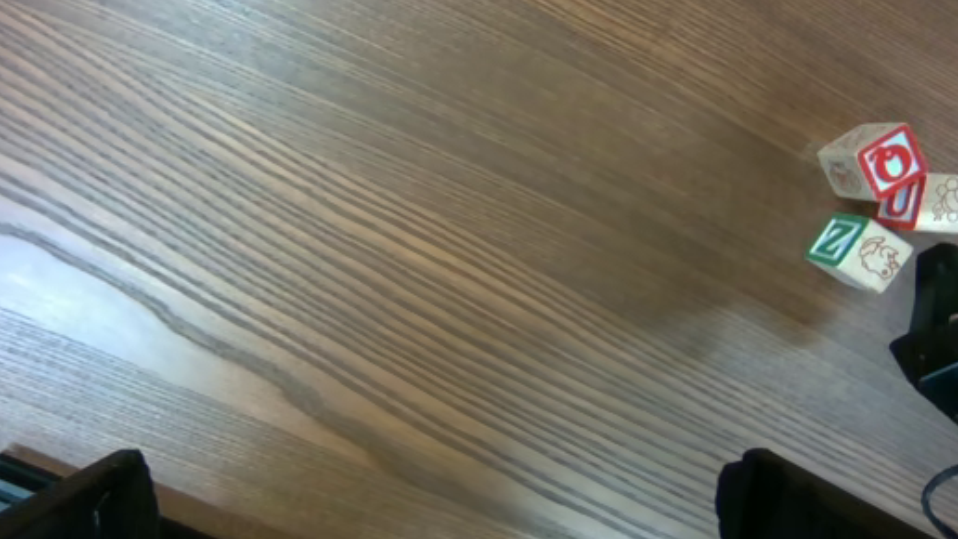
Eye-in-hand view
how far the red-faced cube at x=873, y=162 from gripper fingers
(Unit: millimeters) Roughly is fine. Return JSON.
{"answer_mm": 310}
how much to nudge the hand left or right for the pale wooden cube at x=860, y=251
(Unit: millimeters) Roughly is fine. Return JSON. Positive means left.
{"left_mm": -214}
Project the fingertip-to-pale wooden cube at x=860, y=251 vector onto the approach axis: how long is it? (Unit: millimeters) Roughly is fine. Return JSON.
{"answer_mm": 211}
